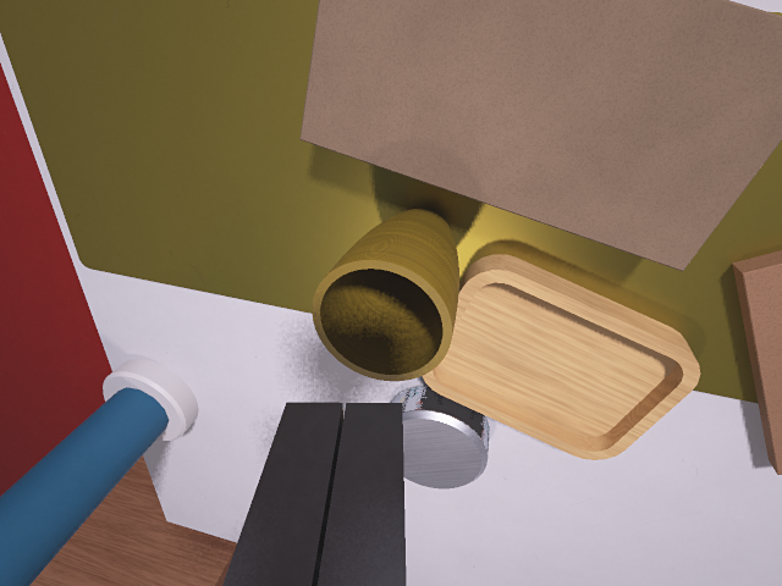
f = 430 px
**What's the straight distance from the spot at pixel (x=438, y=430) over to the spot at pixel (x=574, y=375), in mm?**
103

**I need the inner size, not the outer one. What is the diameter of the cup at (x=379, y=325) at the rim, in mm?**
57

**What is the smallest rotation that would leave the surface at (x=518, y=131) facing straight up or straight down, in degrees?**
0

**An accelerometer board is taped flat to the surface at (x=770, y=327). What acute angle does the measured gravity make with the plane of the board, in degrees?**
90

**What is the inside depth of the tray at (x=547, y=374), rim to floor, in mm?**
13

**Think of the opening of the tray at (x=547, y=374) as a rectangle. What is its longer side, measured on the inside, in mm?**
135

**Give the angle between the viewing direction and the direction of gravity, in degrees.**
33

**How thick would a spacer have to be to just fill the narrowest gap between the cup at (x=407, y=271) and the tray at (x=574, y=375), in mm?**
11

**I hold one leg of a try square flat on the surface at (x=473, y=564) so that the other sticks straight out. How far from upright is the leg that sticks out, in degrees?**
0

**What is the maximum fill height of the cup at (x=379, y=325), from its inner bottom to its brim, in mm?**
99

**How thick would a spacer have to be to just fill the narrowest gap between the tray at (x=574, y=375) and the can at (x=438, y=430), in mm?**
9

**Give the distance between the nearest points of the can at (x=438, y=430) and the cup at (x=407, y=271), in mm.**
95

